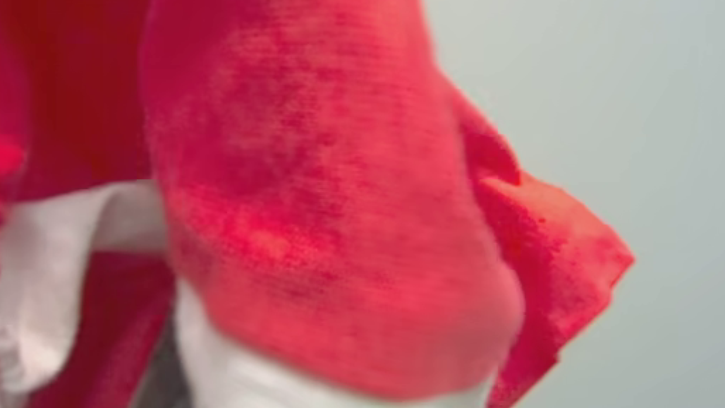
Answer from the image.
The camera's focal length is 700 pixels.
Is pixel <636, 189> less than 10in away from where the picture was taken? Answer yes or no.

No.

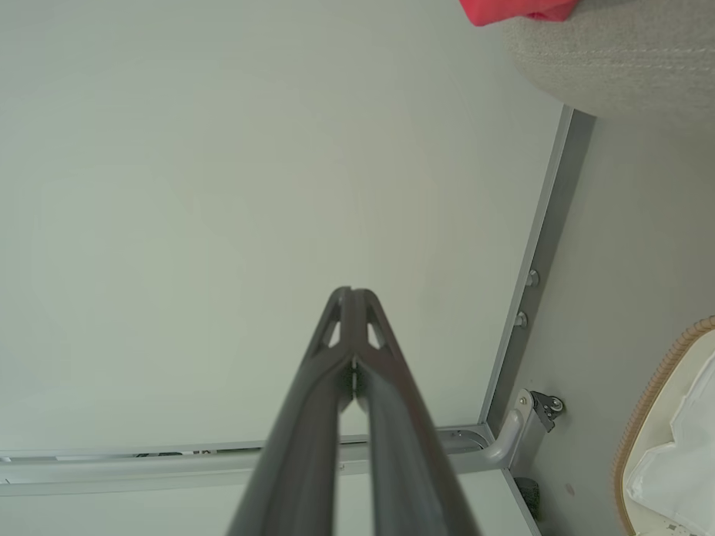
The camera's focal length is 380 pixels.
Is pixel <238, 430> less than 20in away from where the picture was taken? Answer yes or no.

No.

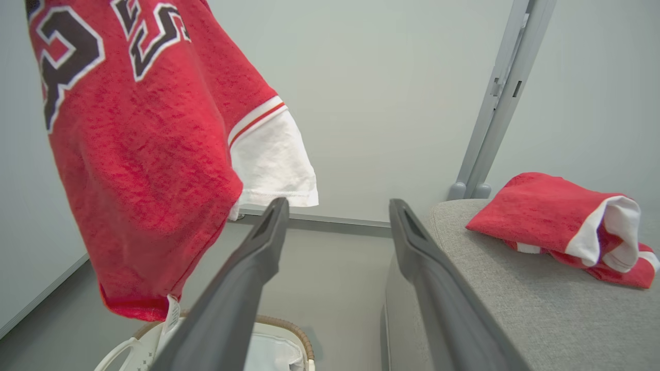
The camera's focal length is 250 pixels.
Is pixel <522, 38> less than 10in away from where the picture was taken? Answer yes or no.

No.

